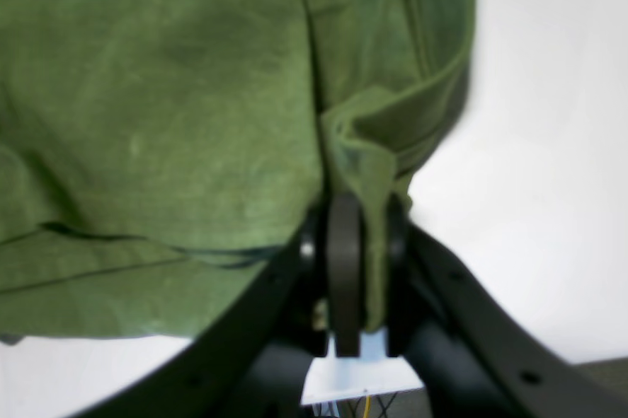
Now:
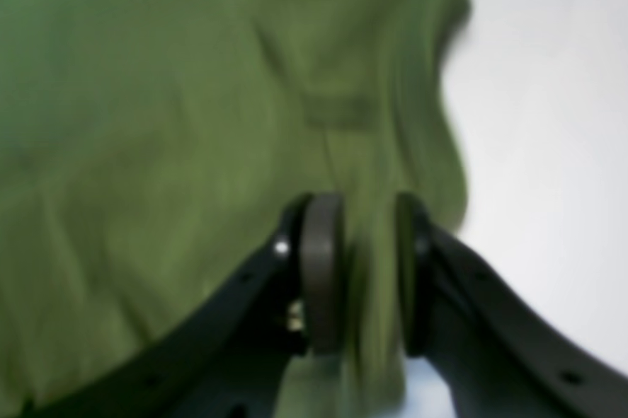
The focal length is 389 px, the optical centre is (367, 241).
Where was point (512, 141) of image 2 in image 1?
out of view
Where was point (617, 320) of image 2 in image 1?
out of view
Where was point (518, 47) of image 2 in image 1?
out of view
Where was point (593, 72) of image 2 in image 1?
out of view
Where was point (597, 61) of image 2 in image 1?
out of view
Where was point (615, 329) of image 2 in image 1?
out of view
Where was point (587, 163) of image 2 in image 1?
out of view
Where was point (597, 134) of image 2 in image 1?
out of view
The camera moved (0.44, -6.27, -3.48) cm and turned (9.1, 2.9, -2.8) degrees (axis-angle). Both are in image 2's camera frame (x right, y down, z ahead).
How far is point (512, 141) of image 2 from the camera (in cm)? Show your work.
In image 1: out of view, so can't triangulate
Depth by eye ≈ 18.5 cm
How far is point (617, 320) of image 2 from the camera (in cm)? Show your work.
In image 1: out of view, so can't triangulate
Depth by eye ≈ 17.3 cm
